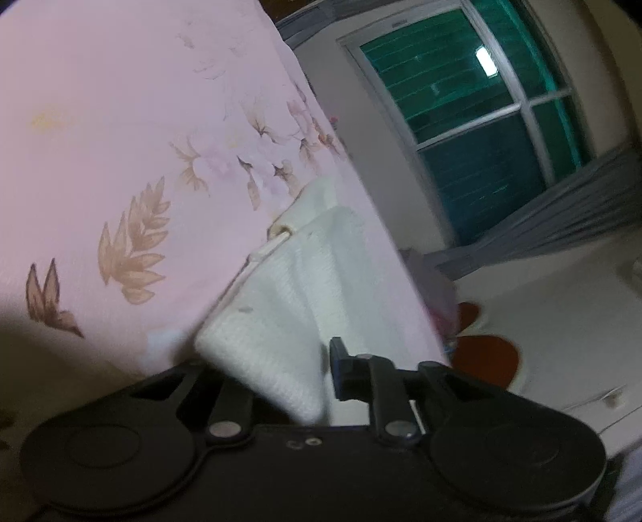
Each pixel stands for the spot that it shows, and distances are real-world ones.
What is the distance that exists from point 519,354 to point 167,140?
5.818 feet

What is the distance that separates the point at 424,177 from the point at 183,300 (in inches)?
77.99

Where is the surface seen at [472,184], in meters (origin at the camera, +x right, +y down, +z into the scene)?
(1.082, -0.617, 1.773)

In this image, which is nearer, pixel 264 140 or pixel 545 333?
pixel 264 140

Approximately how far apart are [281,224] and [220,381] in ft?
0.309

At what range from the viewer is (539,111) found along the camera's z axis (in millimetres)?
1390

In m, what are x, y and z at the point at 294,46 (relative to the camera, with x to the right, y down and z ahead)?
(-0.131, -1.429, 1.461)

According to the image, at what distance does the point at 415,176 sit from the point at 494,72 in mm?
984

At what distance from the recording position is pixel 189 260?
0.311 feet

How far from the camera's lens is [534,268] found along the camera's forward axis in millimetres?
1831

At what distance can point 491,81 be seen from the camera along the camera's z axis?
55.42 inches

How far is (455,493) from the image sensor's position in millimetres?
38

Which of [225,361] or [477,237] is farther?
[477,237]

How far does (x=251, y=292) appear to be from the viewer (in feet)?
0.365

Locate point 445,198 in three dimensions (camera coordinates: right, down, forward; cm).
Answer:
(89.1, -51.8, 185.9)

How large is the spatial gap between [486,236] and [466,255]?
19.8 centimetres

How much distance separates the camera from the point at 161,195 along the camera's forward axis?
0.293ft

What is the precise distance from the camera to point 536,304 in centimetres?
164.6

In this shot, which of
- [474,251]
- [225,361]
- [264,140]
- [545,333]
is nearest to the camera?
[225,361]

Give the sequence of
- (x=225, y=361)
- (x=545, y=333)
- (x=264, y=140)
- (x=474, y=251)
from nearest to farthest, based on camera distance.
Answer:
(x=225, y=361) → (x=264, y=140) → (x=545, y=333) → (x=474, y=251)

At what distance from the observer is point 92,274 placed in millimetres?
60

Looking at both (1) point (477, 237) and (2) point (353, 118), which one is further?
(1) point (477, 237)

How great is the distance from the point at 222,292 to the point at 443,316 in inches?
61.60
